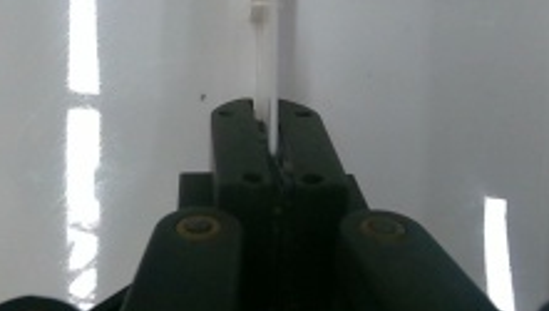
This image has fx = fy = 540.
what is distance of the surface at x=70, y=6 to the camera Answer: 16.6 centimeters
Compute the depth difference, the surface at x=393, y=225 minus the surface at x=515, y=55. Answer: -9.9 centimeters
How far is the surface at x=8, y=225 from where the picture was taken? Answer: 16.6 centimeters
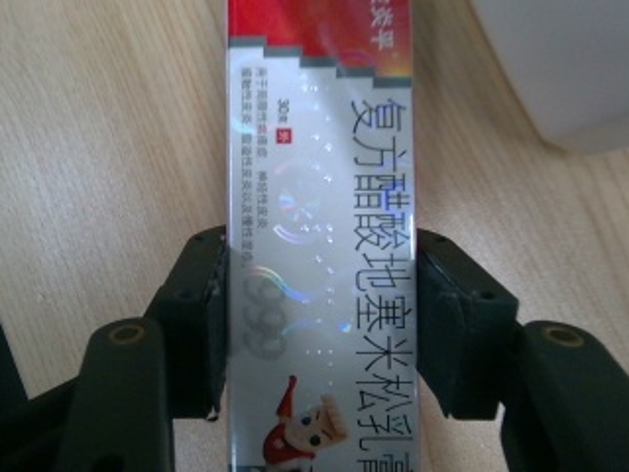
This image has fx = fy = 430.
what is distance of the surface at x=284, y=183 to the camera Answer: 8.5 centimeters
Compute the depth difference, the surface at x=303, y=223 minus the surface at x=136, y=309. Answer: -2.7 centimeters
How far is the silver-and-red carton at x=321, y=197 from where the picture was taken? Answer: 8.5 centimeters
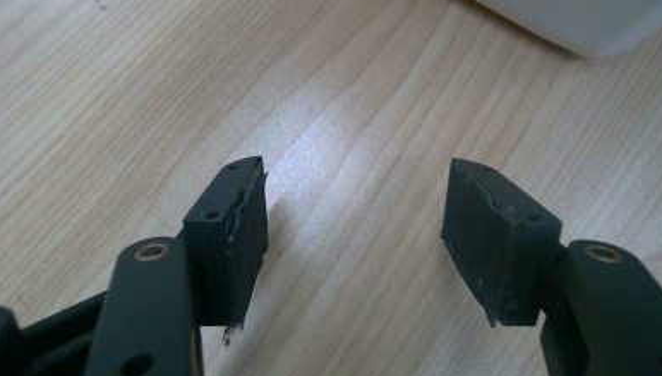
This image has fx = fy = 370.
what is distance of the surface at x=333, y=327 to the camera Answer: 11.2 centimeters
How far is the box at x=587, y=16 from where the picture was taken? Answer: 12.0 centimeters
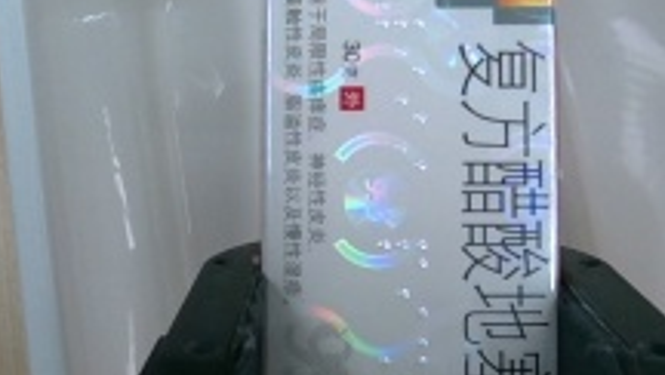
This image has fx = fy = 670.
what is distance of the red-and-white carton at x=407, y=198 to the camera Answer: 9.1 centimeters
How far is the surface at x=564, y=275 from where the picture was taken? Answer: 9.0 centimeters
